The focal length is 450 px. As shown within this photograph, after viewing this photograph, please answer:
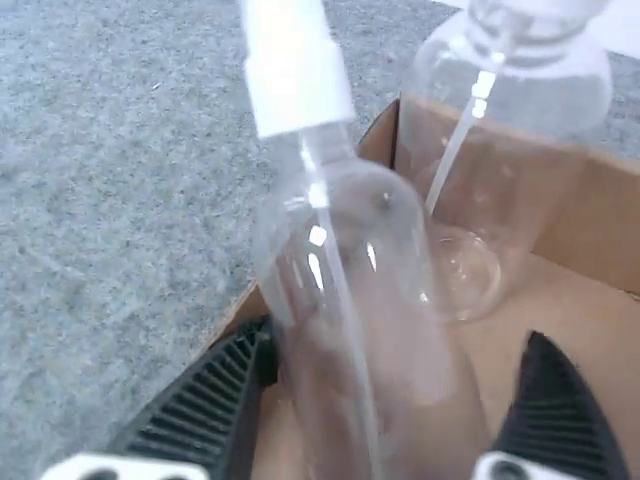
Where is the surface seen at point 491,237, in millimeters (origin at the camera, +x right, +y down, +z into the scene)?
(58, -1, 163)

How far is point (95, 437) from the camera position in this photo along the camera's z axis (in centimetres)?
14.6

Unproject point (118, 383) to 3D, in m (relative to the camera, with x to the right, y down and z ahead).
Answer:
(-0.073, 0.049, 0.156)

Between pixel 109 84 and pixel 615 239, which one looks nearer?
pixel 615 239

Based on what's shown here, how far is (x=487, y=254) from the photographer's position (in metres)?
0.167

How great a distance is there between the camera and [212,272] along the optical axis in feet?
0.594

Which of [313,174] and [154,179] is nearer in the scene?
[313,174]

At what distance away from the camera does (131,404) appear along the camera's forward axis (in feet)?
0.500

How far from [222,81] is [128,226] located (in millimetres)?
102

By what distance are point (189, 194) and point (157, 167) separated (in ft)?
0.079

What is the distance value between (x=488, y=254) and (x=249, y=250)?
0.094m

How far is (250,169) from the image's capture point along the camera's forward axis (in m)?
0.213

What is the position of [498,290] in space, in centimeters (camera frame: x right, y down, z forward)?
(6.3, 1.9, 16.9)

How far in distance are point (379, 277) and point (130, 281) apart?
0.393 feet

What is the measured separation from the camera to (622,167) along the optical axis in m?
0.134

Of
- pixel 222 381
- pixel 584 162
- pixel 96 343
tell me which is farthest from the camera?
pixel 96 343

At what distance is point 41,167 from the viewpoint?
0.698 ft

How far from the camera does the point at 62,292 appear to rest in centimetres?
17.6

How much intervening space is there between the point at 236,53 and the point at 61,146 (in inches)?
4.23

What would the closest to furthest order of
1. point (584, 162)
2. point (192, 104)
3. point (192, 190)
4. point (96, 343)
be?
point (584, 162) → point (96, 343) → point (192, 190) → point (192, 104)

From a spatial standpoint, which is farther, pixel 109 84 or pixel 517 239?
pixel 109 84

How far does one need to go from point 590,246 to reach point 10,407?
0.682 ft

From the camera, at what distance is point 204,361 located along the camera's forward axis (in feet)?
0.327
